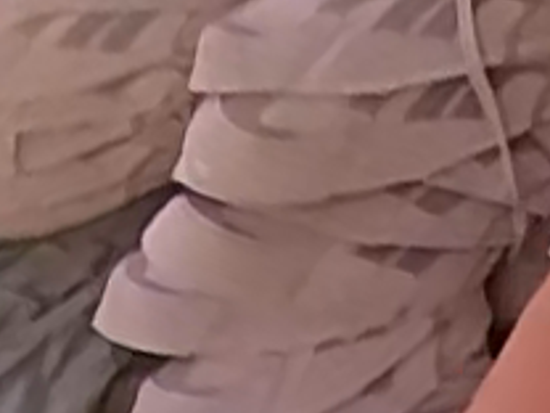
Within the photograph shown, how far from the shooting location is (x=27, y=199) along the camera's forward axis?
1.059 m

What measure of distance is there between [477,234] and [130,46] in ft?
0.910

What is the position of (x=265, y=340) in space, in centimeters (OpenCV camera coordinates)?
(-0.5, 7.1, 84.9)

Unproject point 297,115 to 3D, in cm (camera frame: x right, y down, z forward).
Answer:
(1.1, -4.5, 78.7)

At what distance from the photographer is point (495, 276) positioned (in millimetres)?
877

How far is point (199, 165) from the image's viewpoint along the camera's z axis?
2.607 feet

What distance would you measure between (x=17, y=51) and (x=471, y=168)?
281mm

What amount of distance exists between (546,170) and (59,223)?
15.12 inches

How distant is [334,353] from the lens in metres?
0.856

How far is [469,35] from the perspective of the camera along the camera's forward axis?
0.785 m

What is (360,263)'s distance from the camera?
82.3 cm

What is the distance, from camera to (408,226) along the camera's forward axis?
815 millimetres

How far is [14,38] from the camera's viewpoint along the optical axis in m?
0.914

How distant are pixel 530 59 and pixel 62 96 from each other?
1.000ft

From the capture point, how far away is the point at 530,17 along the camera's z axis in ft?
2.618

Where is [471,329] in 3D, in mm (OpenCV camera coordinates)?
(111, 69, 886)
